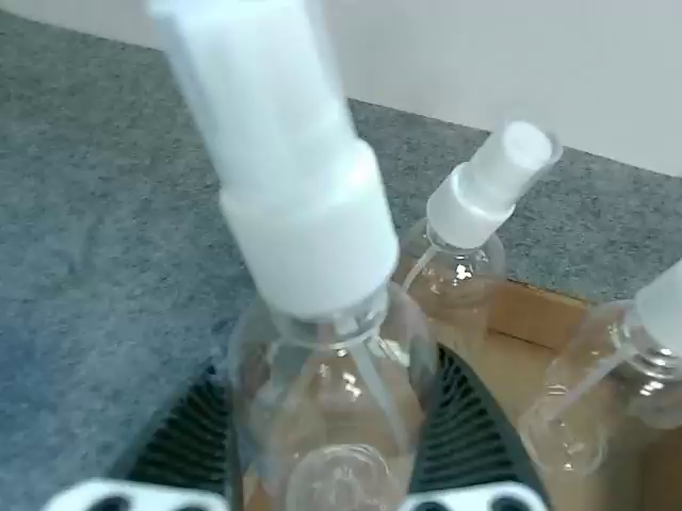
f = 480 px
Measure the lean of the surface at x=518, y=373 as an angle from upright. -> ~90 deg
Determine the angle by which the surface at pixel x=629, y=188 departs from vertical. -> ~90 deg
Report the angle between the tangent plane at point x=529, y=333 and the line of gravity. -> ~7 deg
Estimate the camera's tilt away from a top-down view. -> ~36 deg
